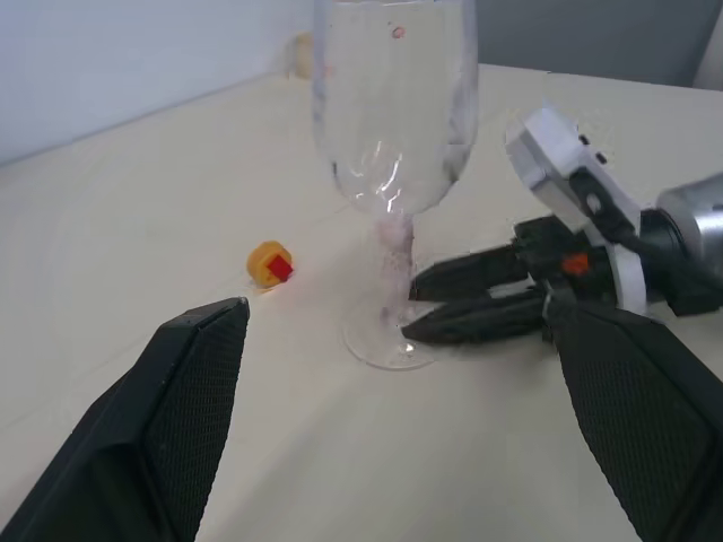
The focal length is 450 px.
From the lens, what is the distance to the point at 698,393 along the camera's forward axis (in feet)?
0.202

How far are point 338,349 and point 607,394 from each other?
18.9 cm

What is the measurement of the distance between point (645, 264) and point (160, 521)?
0.205 meters

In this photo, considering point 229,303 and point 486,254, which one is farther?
point 486,254

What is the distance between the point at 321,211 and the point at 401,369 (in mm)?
178

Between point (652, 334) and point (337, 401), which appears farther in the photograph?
point (337, 401)

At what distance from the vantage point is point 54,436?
0.226m

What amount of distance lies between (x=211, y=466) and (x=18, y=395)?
0.787ft

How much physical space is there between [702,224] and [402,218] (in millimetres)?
129

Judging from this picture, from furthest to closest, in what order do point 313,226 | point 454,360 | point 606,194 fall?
point 313,226
point 454,360
point 606,194

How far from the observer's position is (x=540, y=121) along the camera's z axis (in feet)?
0.600

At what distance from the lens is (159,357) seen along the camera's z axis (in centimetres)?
7.0

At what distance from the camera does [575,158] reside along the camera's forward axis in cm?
17.3

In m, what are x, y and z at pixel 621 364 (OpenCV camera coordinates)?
(0.045, 0.016, 0.074)

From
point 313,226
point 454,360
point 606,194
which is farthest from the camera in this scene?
point 313,226

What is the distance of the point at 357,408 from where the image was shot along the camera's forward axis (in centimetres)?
22.6

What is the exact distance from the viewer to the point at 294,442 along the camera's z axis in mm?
213

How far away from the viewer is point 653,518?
66 millimetres

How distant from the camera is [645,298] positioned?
202 millimetres

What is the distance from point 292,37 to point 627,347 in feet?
2.584

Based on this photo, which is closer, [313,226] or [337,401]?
[337,401]

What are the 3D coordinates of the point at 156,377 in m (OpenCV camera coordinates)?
(-0.030, 0.016, 0.065)

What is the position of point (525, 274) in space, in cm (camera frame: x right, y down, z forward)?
(9.1, 0.1, 23.9)
